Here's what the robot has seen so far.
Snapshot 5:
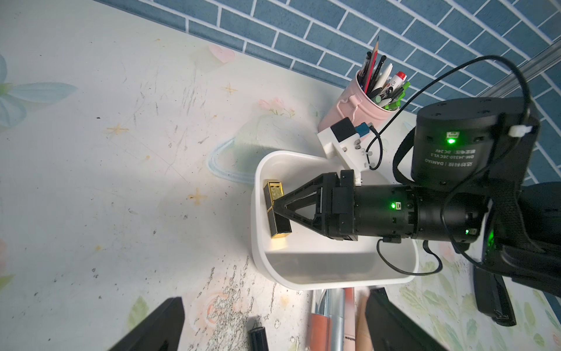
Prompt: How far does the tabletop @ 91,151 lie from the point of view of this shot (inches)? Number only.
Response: 9.6

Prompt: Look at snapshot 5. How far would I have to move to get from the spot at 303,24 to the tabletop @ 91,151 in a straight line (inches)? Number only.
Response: 17.7

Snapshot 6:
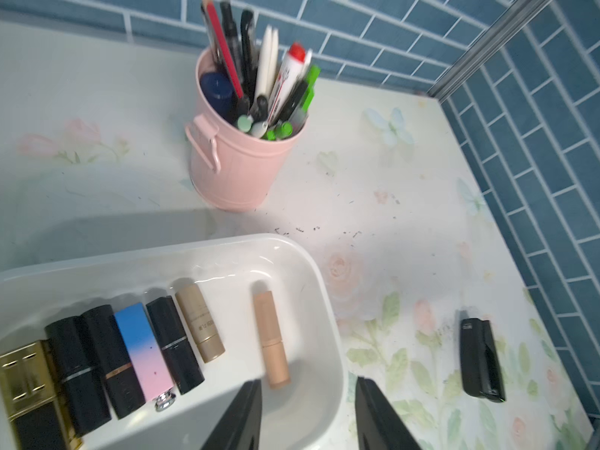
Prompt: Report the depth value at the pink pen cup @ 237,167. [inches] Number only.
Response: 8.9

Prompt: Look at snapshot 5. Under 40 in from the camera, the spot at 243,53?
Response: Yep.

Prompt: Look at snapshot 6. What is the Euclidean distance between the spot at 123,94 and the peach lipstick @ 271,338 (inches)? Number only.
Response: 11.8

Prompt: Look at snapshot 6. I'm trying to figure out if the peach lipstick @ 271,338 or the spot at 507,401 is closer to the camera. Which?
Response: peach lipstick @ 271,338

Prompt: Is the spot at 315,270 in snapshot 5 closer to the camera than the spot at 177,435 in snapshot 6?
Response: Nope.

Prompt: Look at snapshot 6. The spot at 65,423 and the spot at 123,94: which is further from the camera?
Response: spot at 123,94

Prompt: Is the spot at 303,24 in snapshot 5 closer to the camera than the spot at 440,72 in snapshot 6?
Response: Yep.

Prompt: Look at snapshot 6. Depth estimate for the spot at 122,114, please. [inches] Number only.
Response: 11.3

